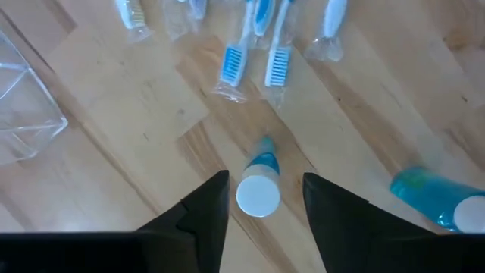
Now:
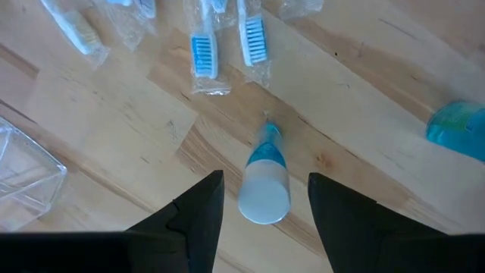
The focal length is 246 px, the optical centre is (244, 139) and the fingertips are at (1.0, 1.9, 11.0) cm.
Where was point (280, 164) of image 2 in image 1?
[276, 172]
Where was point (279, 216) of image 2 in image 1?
[269, 211]
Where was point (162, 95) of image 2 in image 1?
[183, 86]
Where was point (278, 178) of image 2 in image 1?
[274, 182]
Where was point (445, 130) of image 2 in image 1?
[406, 186]
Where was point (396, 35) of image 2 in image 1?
[389, 100]
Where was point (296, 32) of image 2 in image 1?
[313, 71]
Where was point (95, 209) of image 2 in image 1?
[81, 169]
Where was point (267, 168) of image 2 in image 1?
[267, 172]
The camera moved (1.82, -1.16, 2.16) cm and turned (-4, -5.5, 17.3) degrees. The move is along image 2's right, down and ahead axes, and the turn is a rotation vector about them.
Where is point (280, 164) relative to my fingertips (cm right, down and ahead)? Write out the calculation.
Same point in image 1: (276, 172)
Lens distortion: small
Without the rotation = (276, 172) rotated by (4, 5.5, -17.3) degrees = (306, 141)
Disparity in x = 306 - 280 = 26 px
Pixels from centre = 306 - 244 = 62 px
Depth = (focal length * move right - pixels from centre * move ahead) / disparity = (246 * 1.82 - 62 * 2.16) / 26 = (447.72 - 133.92) / 26 = 313.8 / 26 = 12.1 cm
Right of the camera = (x - centre x) * depth / focal length = (280 - 244) * 12.1 / 246 = 1.8 cm
Down from the camera = (y - centre y) * depth / focal length = (164 - 139) * 12.1 / 246 = 1.2 cm
From the fingertips = (right, down, depth) - fingertips = (1.8, 1.2, 12.1) - (1.0, 1.9, 11.0) = (0.8, -0.7, 1.1) cm
Would the fingertips close on that exact spot? maybe
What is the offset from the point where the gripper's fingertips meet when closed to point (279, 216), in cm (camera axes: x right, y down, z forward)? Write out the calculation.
Same point in image 1: (269, 211)
Lens distortion: small
Without the rotation = (269, 211) rotated by (4, 5.5, -17.3) degrees = (310, 180)
Disparity in y = 180 - 216 = -36 px
Pixels from centre = 180 - 139 = 41 px
Depth = (focal length * move down - pixels from centre * move ahead) / disparity = (246 * (-1.16) - 41 * 2.16) / (-36) = (-285.36 - 88.56) / (-36) = -373.92 / (-36) = 10.4 cm
Right of the camera = (x - centre x) * depth / focal length = (279 - 244) * 10.4 / 246 = 1.5 cm
Down from the camera = (y - centre y) * depth / focal length = (216 - 139) * 10.4 / 246 = 3.3 cm
From the fingertips = (right, down, depth) - fingertips = (1.5, 3.3, 10.4) - (1.0, 1.9, 11.0) = (0.5, 1.4, -0.6) cm
Would the fingertips close on that exact spot? maybe
